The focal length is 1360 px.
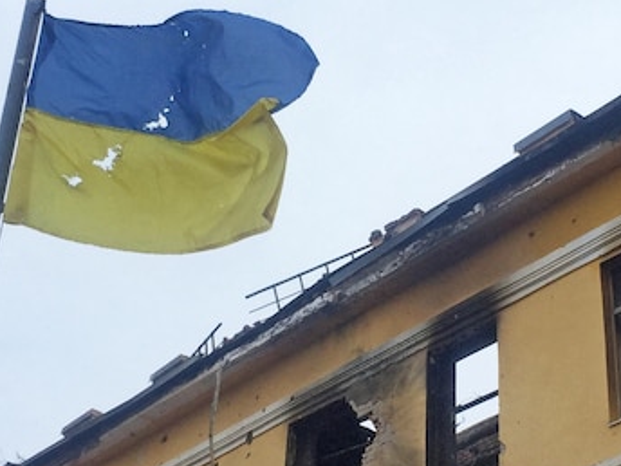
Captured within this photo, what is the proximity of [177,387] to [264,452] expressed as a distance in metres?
1.69

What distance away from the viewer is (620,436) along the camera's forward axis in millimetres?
9871

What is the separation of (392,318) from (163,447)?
376 centimetres

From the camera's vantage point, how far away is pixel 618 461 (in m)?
9.67

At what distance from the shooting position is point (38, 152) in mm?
8406

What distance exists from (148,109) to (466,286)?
4105mm

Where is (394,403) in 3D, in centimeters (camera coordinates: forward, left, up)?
(1221, -76, -154)

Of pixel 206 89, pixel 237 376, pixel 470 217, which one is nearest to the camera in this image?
pixel 206 89

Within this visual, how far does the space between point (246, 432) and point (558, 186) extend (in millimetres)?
4496

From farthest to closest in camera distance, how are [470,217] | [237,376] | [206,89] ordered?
1. [237,376]
2. [470,217]
3. [206,89]

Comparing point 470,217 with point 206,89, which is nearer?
point 206,89

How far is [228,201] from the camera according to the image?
9040 mm

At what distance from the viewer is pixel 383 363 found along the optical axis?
1263 cm

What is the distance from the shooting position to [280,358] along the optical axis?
1400 cm

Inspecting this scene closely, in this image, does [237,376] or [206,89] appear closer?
[206,89]

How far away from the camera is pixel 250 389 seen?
1426 centimetres

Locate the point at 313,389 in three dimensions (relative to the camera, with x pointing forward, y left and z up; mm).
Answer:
(13294, -27, -1530)

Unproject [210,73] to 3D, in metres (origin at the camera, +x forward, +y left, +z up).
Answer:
(9.37, 0.68, 1.08)

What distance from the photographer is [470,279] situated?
1204 centimetres

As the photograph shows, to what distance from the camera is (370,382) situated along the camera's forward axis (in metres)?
12.7

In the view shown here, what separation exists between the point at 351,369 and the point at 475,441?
1.66 m

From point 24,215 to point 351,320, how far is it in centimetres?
554
